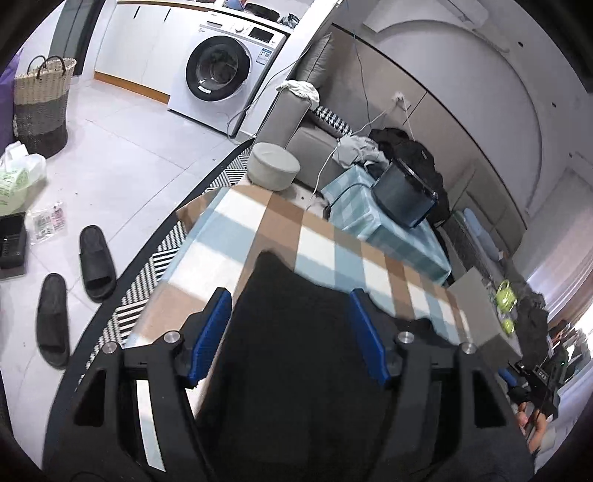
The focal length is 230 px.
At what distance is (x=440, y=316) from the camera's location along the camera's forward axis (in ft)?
1.427

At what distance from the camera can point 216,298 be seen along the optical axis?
10.4cm

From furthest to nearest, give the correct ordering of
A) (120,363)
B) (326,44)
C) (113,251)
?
(326,44), (113,251), (120,363)

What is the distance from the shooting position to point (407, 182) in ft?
2.991

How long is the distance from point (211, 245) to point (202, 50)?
6.605ft

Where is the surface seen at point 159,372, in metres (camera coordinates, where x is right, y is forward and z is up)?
(-0.042, 0.054, -0.044)

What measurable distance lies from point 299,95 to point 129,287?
1465mm

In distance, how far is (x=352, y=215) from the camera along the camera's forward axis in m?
1.130

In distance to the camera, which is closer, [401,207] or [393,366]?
[393,366]

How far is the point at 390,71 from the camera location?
1.557 m

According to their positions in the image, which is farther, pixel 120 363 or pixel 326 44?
pixel 326 44

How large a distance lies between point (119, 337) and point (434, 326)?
88.8 cm

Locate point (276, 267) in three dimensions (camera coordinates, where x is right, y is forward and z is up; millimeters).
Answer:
(-18, 299, -44)

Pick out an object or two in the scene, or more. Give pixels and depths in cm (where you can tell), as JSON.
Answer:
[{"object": "washing machine", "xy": [222, 70], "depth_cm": 156.8}, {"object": "table", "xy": [281, 230], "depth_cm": 37.3}, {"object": "garment", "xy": [292, 333]}, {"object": "rug", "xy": [162, 255], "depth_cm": 84.4}]

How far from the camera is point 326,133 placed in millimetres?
1678

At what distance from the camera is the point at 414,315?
0.387 m

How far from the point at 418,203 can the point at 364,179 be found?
1.397 feet

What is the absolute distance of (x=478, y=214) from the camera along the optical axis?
1.948 meters
